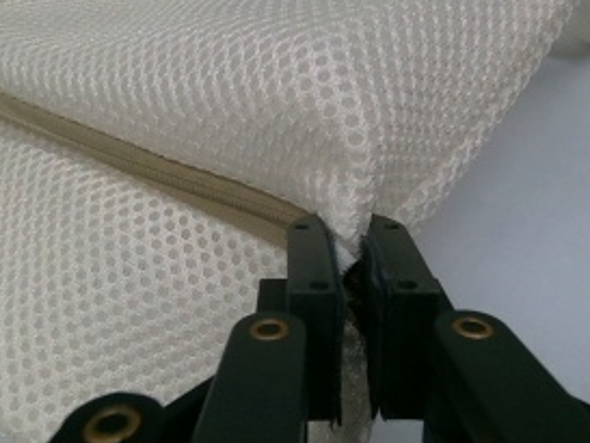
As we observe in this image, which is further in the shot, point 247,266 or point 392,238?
point 247,266

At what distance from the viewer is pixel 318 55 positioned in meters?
0.107

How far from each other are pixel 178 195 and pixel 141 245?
0.019 metres

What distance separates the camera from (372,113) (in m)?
0.103

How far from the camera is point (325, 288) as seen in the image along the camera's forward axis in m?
0.077

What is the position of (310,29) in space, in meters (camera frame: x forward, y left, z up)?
(0.116, -0.004, 0.048)

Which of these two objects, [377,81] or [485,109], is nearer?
[377,81]

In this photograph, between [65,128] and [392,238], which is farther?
[65,128]

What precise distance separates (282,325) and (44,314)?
0.088m

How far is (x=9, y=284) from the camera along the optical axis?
0.452ft

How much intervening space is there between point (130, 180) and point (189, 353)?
65mm

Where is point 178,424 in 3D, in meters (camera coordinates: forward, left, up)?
(0.061, 0.015, -0.026)

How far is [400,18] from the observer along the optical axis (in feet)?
0.382

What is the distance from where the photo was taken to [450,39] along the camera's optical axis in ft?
0.399

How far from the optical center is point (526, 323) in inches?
6.15

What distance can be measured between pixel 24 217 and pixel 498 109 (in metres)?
0.156

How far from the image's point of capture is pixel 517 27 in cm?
13.4

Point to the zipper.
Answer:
[94, 150]
